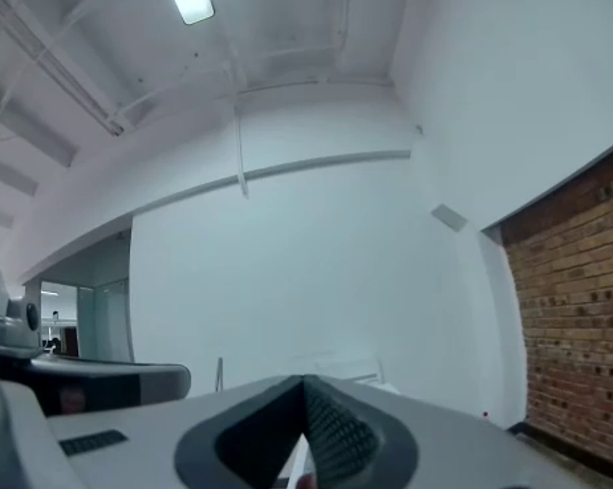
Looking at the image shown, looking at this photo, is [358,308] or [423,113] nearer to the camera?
[358,308]

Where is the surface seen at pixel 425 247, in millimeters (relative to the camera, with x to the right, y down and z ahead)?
(729, 1, 1135)

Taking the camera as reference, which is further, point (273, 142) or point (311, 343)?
point (273, 142)

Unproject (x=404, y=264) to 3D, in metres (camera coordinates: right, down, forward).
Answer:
(0.574, 0.107, 1.107)

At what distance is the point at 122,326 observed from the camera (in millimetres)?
2393

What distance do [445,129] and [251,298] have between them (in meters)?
1.66

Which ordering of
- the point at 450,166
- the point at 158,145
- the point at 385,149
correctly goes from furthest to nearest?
the point at 158,145 > the point at 385,149 > the point at 450,166

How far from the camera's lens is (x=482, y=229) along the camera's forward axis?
974mm

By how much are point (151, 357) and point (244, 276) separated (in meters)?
0.87

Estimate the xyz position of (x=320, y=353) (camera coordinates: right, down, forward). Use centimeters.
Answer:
(7.6, 58.3, 97.5)

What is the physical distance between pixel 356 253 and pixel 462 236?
0.71 m

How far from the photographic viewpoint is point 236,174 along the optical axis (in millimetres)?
1325

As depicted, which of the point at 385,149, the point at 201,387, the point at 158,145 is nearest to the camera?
the point at 201,387

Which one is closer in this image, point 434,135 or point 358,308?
point 358,308

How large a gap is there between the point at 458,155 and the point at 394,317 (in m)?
1.09

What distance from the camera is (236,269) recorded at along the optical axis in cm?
115.8

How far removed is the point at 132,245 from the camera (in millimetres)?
1279

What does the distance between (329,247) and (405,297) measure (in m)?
0.53

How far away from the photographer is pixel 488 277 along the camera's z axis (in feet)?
2.98

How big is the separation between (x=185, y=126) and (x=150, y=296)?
4.899ft

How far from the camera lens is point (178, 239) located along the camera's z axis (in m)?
1.26

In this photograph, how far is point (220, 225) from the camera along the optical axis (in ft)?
4.14

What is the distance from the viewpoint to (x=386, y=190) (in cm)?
127.5
